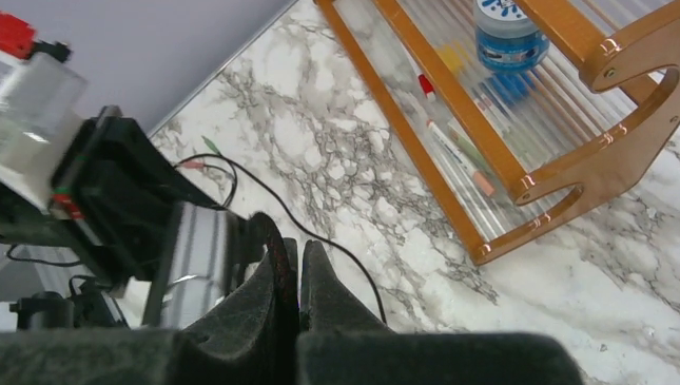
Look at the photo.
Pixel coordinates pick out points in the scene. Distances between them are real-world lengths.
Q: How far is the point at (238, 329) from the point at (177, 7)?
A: 28.6 in
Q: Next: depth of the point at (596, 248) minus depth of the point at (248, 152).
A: -7.2 in
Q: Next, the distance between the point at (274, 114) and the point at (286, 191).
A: 5.2 in
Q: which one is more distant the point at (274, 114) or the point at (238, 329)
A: the point at (274, 114)
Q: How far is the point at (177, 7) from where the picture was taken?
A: 27.2 in
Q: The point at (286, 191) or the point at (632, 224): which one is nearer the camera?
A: the point at (632, 224)
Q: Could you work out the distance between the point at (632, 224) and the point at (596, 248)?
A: 1.8 in
